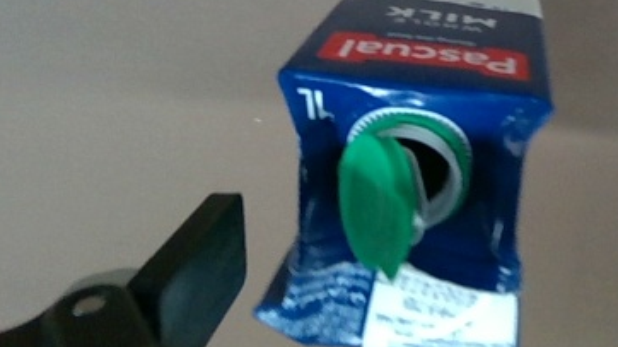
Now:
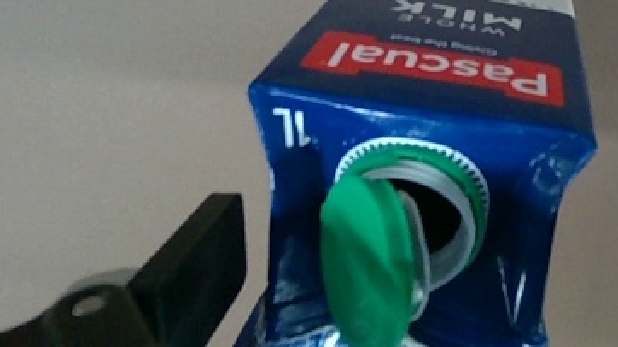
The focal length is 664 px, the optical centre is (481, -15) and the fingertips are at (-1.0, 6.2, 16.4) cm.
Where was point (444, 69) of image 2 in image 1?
[432, 56]
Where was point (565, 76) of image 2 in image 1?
[531, 59]
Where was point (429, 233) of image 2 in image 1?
[424, 179]
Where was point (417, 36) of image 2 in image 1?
[409, 33]
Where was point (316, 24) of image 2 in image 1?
[326, 27]
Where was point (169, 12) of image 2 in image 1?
[180, 34]
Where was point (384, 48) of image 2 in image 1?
[383, 43]
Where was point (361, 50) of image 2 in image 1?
[364, 44]
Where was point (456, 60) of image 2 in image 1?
[442, 50]
